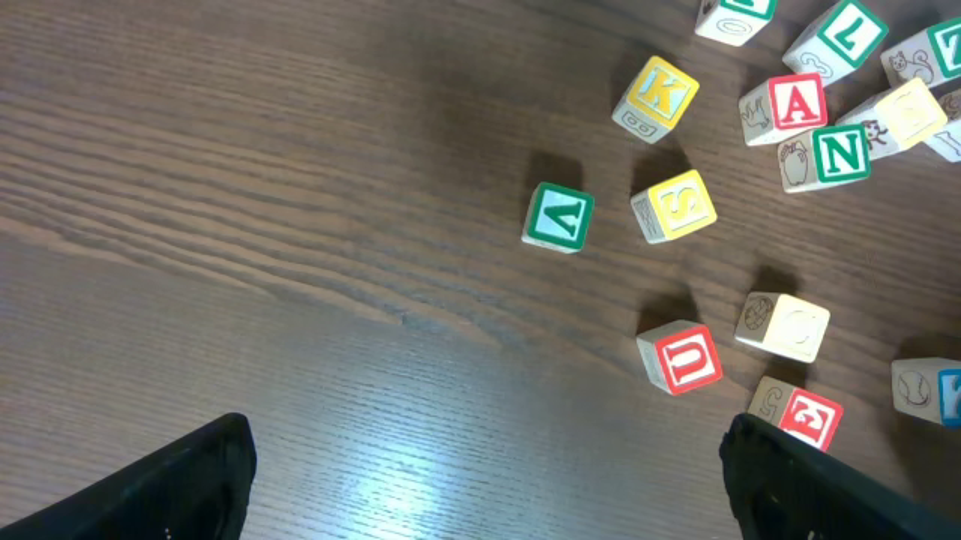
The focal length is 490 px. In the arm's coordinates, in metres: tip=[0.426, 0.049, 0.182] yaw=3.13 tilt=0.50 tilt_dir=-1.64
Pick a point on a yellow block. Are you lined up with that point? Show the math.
Yellow block: pixel (662, 90)
Where the gripper would land: (470, 344)
Gap right in the picture ≈ 0.100 m
Gap up in the picture ≈ 0.140 m
Picture right, in the arm's axes = (cos(yaw), sin(yaw)) = (cos(3.13), sin(3.13)) = (-1.000, 0.012)
Picture up, in the arm's axes = (-sin(yaw), cos(yaw)) = (-0.012, -1.000)
Move = gap right × picture right + gap up × picture up = 0.100 × (-1.000, 0.012) + 0.140 × (-0.012, -1.000) = (-0.102, -0.139) m
New position = tip + move = (0.426, 0.049) + (-0.102, -0.139) = (0.324, -0.090) m
Length of the move = √((-0.102)² + (-0.139)²) = 0.172 m
Lined up (within 0.02 m)? 0.172 ≥ 0.02, so no
